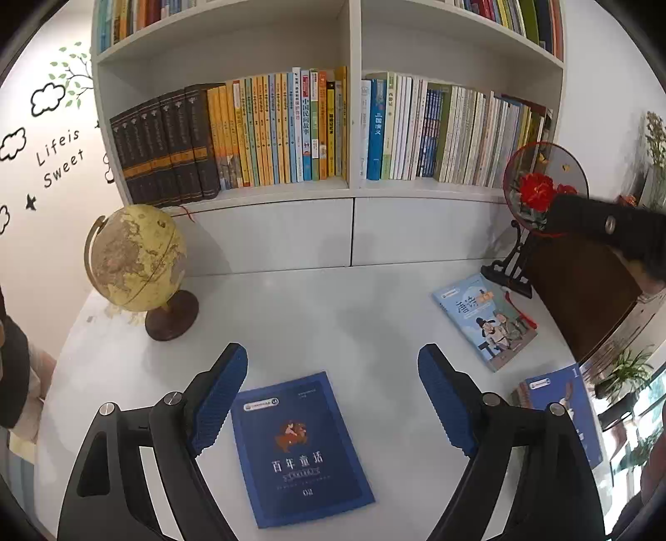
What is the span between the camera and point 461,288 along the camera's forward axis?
52.1 centimetres

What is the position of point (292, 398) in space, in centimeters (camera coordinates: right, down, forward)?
(-5.7, 18.5, 36.2)

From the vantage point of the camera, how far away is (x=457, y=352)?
1.364 feet

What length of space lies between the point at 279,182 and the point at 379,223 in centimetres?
21.9

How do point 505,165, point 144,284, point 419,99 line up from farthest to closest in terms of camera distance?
point 505,165 > point 419,99 > point 144,284

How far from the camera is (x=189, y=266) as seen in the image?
1.797ft

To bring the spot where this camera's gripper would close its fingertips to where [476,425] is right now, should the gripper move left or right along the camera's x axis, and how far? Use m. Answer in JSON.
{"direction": "right", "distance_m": 0.046}

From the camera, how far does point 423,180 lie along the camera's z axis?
504mm

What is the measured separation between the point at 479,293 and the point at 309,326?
1.243ft

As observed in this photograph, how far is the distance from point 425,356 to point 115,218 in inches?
17.50

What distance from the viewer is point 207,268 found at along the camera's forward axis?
55.7cm

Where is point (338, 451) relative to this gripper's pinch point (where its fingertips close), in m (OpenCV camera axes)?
(0.013, 0.208, 0.170)

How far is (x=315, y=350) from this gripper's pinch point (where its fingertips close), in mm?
314

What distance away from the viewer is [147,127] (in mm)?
325

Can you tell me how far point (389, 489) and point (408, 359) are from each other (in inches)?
8.76

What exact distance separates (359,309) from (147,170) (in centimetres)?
51.7

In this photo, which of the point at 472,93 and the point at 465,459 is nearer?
the point at 465,459

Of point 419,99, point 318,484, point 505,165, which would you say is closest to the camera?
point 318,484

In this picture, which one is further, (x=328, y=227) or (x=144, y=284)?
(x=328, y=227)

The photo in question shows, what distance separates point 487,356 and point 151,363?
63.6 centimetres

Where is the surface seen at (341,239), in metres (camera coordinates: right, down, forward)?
(0.026, -0.082, 0.539)

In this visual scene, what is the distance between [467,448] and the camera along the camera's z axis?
5.9 cm

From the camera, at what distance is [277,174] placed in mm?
470

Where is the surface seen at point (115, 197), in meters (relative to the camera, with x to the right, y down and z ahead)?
(-0.498, -0.189, 0.420)

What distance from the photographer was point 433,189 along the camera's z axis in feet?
1.56

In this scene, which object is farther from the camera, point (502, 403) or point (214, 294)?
point (214, 294)

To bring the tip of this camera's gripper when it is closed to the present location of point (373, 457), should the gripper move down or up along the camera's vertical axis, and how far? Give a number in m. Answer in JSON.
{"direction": "down", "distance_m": 0.219}
